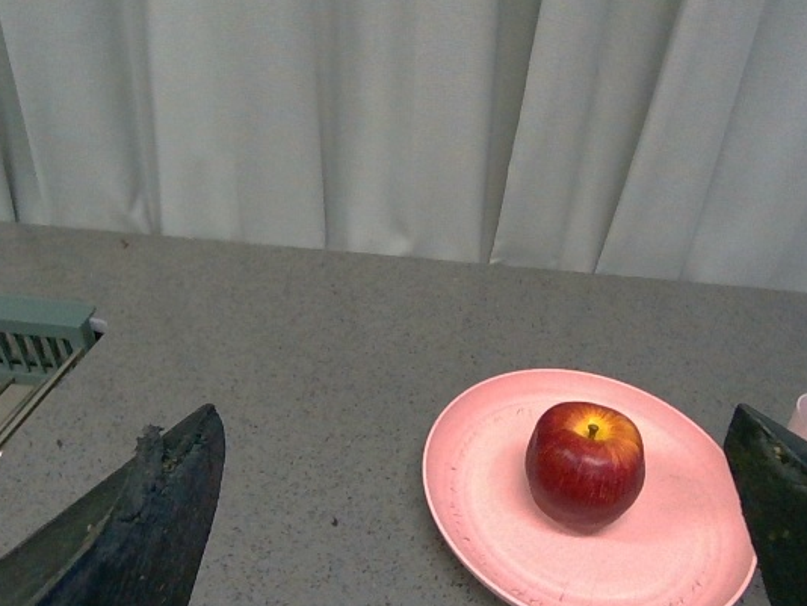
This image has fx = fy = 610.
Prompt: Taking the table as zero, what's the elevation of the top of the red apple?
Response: Around 8.1 cm.

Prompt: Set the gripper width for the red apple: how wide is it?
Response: Around 7.3 cm.

